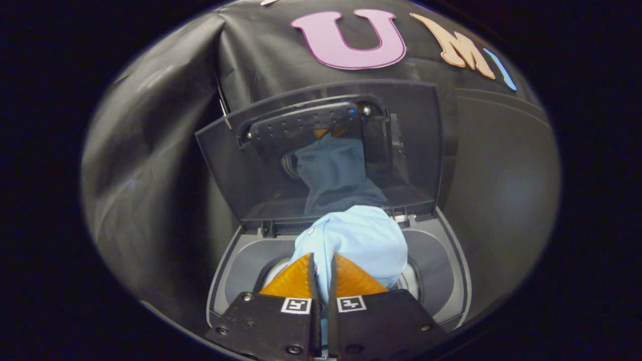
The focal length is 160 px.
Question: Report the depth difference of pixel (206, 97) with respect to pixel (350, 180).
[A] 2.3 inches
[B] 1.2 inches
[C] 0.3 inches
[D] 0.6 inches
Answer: A

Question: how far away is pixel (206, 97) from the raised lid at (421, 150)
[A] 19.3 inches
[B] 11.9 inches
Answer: A

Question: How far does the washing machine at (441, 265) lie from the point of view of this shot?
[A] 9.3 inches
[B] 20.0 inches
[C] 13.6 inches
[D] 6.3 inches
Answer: D

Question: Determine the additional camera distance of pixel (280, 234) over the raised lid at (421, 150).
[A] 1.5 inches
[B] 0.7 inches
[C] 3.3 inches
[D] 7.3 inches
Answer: C

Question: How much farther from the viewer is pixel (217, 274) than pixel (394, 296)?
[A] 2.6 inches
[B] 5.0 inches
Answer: B

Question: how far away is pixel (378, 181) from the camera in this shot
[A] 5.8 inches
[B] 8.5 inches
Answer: B

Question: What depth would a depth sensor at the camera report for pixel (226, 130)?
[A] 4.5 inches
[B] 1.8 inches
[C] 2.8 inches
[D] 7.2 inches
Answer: D

